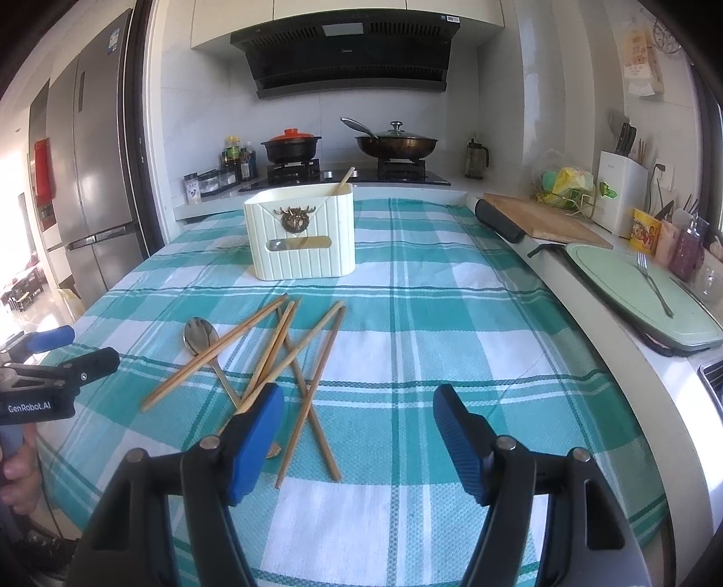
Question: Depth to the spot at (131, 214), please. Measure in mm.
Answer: 768

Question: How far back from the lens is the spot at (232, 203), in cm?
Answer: 81.2

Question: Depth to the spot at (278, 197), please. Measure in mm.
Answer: 450

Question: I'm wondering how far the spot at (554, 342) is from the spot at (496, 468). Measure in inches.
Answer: 11.2

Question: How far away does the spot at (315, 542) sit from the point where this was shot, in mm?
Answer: 129

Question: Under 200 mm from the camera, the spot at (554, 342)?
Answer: no

